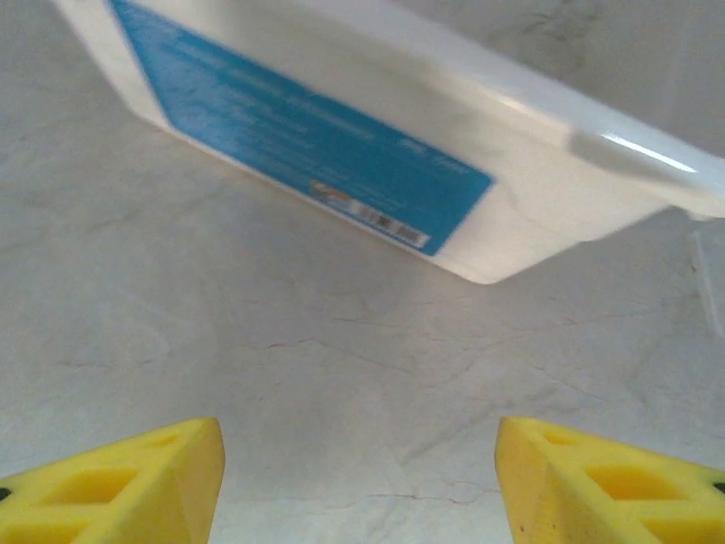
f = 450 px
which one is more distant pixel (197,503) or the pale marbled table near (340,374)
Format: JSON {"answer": "pale marbled table near (340,374)"}
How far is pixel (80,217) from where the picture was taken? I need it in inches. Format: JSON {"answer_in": 10.6}
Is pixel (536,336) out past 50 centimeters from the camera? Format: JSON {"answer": false}
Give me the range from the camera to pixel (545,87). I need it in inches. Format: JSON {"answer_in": 4.6}
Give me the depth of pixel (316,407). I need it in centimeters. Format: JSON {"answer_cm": 25.0}
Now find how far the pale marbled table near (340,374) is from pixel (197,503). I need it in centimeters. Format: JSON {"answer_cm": 17.9}
